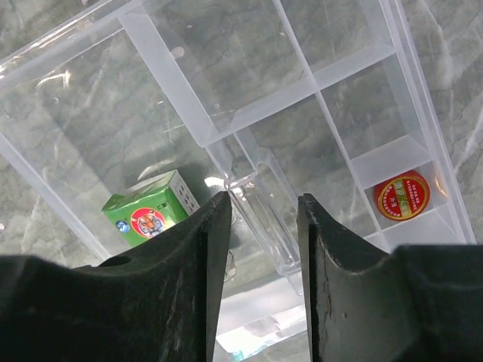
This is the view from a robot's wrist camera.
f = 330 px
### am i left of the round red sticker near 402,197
yes

